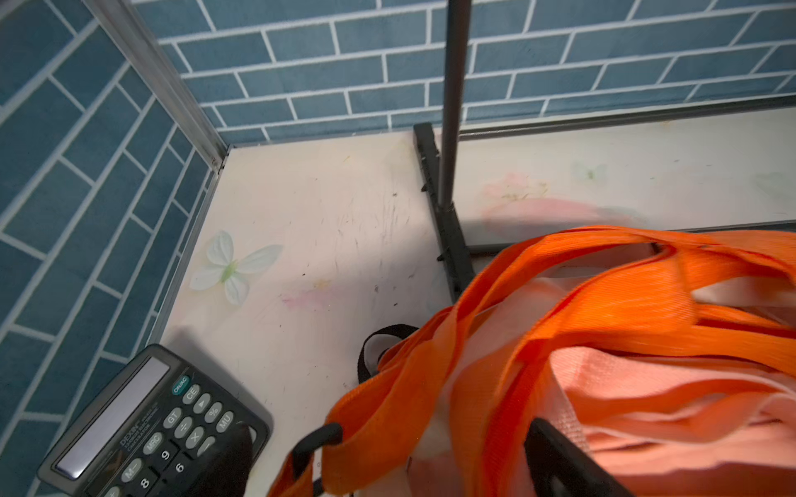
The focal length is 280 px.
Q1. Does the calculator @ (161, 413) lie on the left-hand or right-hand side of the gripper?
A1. left

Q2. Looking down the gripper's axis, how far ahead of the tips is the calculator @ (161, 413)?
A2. 4.1 in

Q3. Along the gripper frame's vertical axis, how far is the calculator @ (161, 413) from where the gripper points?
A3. 5.2 in down

